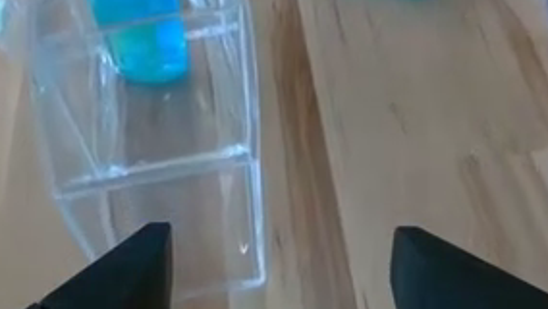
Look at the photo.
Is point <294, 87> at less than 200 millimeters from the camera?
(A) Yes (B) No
(B) No
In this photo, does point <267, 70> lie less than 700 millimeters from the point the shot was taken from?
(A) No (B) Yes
(B) Yes
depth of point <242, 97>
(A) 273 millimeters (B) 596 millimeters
(A) 273 millimeters
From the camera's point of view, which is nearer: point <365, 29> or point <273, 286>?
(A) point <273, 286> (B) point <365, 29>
(A) point <273, 286>
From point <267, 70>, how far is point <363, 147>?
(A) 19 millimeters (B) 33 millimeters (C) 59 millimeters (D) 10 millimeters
(C) 59 millimeters
